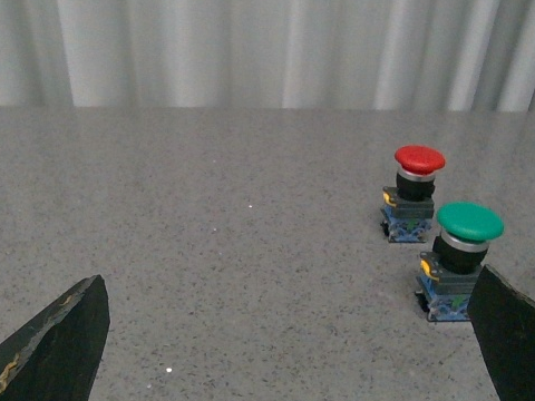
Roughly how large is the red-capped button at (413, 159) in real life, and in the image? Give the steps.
Actual size ≈ 3.6 cm
Edges: (395, 158), (444, 162)
Apparent size = √((444 - 395)² + (162 - 158)²) = 49 px
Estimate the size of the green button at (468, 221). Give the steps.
Actual size ≈ 3.7 cm
Edges: (438, 221), (502, 221)
Apparent size = 502 - 438 = 64 px
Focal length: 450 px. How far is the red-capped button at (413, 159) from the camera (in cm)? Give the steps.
Distance = focal length × actual size / apparent size = 450 × 3.6 / 49 = 33.1 cm
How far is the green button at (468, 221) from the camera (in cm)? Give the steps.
Distance = focal length × actual size / apparent size = 450 × 3.7 / 64 = 26.0 cm
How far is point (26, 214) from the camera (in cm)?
41.1
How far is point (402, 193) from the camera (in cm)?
36.2
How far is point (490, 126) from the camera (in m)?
0.625
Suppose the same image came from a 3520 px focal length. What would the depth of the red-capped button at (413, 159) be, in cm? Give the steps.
Distance = focal length × actual size / apparent size = 3520 × 3.6 / 49 = 258.6 cm
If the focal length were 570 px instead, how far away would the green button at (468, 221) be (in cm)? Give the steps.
Distance = focal length × actual size / apparent size = 570 × 3.7 / 64 = 33.0 cm
